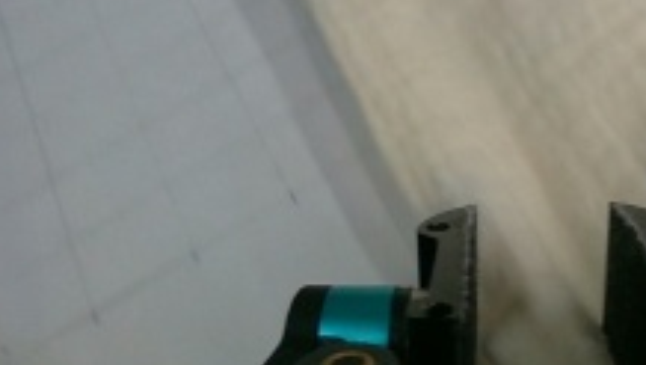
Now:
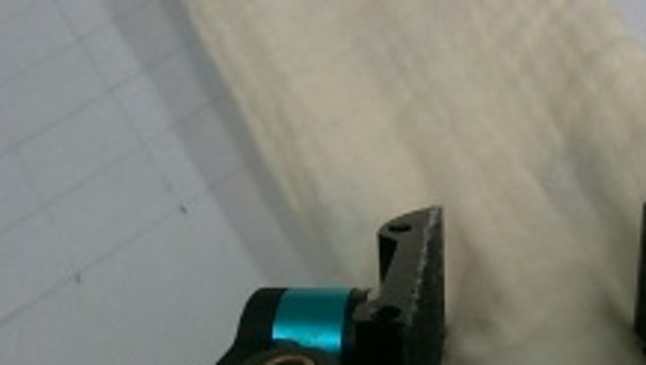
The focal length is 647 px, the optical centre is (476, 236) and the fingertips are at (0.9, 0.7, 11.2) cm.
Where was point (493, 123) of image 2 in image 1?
[603, 115]
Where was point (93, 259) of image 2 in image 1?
[209, 238]
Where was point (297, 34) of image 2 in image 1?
[420, 38]
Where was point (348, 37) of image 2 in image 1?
[467, 41]
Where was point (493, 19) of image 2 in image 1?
[607, 8]
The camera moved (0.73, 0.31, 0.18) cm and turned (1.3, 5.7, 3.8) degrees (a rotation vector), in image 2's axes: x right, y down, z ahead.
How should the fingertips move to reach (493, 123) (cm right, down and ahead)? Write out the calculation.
Same point in image 1: (603, 115)
Lens distortion: small
With the camera's turn undone = (603, 115) rotated by (-1.3, -5.7, -3.8) degrees = (529, 126)
Parallax in x = 529 − 493 = 36 px
Pixels from centre = 529 − 476 = 53 px
Depth = (focal length × move right − pixels from centre × move ahead) / parallax = (647 × 0.73 − 53 × 0.18) / 36 = (472.31 − 9.54) / 36 = 462.77 / 36 = 12.9 cm
Right of the camera = (x − centre x) × depth / focal length = (493 − 476) × 12.9 / 647 = 0.3 cm
Down from the camera = (y − centre y) × depth / focal length = (123 − 236) × 12.9 / 647 = -2.3 cm
From the fingertips = (right, down, depth) − fingertips = (0.3, -2.3, 12.9) − (0.9, 0.7, 11.2) = (-0.6, -3.0, 1.7) cm
Between the fingers? no
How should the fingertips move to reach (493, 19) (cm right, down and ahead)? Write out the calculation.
Same point in image 1: (607, 8)
Lens distortion: small
With the camera's turn undone = (607, 8) rotated by (-1.3, -5.7, -3.8) degrees = (526, 22)
Parallax in x = 526 − 493 = 33 px
Pixels from centre = 526 − 476 = 50 px
Depth = (focal length × move right − pixels from centre × move ahead) / parallax = (647 × 0.73 − 50 × 0.18) / 33 = (472.31 − 9) / 33 = 463.31 / 33 = 14.0 cm
Right of the camera = (x − centre x) × depth / focal length = (493 − 476) × 14.0 / 647 = 0.4 cm
Down from the camera = (y − centre y) × depth / focal length = (19 − 236) × 14.0 / 647 = -4.7 cm
From the fingertips = (right, down, depth) − fingertips = (0.4, -4.7, 14.0) − (0.9, 0.7, 11.2) = (-0.5, -5.4, 2.8) cm
Between the fingers? no
